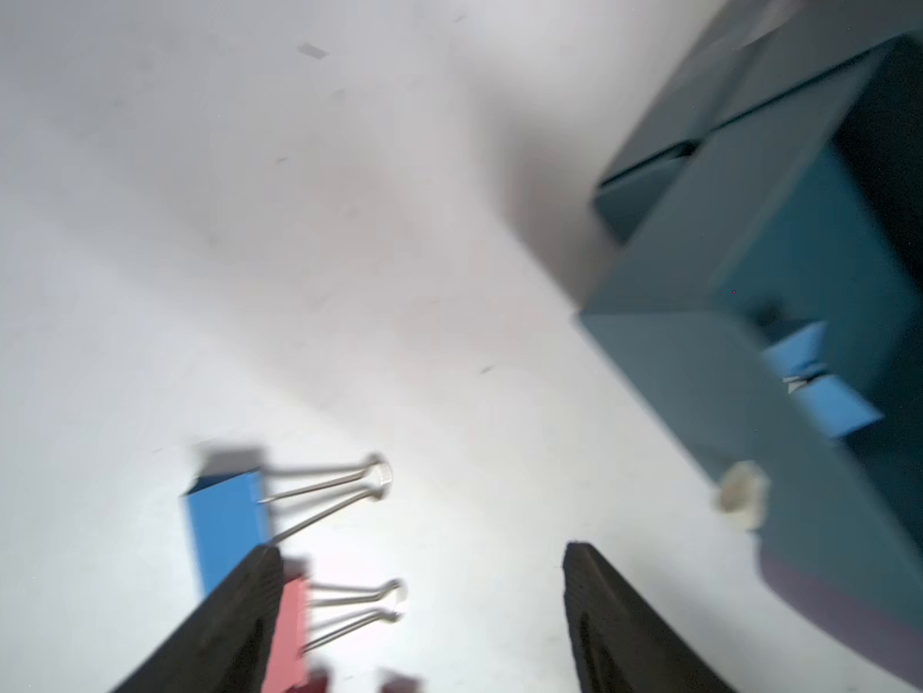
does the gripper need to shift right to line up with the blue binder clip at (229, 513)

no

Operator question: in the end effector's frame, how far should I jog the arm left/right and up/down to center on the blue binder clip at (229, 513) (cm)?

left 9.0; down 6.0

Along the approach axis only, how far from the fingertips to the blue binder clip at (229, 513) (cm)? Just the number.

6.3

